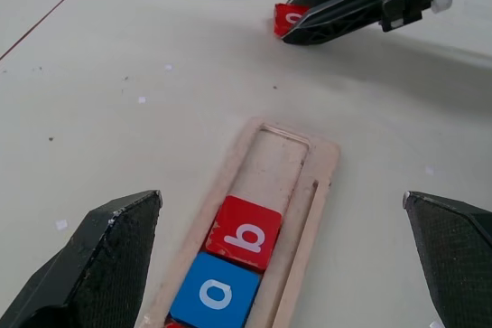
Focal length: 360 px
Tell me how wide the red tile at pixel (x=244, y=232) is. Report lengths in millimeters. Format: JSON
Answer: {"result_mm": 31}
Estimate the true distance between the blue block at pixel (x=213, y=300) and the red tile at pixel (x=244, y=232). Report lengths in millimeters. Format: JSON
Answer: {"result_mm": 36}
